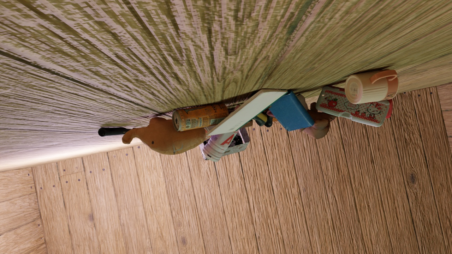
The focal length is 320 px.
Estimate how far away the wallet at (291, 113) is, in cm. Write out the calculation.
Endpoints: (285, 93), (310, 126)
True size ≈ 12.3 cm
Size in the image = √((310 − 285)² + (126 − 93)²) = 41 px
Distance = focal length × true size ÷ size in the image = 320 × 12.3 ÷ 41 = 96.0 cm
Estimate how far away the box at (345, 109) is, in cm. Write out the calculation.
Endpoints: (318, 97), (391, 114)
True size ≈ 22.1 cm
Size in the image = √((391 − 318)² + (114 − 97)²) = 75 px
Distance = focal length × true size ÷ size in the image = 320 × 22.1 ÷ 75 = 94.3 cm
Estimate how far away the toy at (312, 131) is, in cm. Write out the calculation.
Endpoints: (269, 110), (322, 137)
True size ≈ 19.6 cm
Size in the image = √((322 − 269)² + (137 − 110)²) = 59 px
Distance = focal length × true size ÷ size in the image = 320 × 19.6 ÷ 59 = 106.3 cm
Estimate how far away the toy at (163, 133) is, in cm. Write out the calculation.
Endpoints: (122, 140), (206, 135)
True size ≈ 23.1 cm
Size in the image = √((206 − 122)² + (140 − 135)²) = 84 px
Distance = focal length × true size ÷ size in the image = 320 × 23.1 ÷ 84 = 88.0 cm
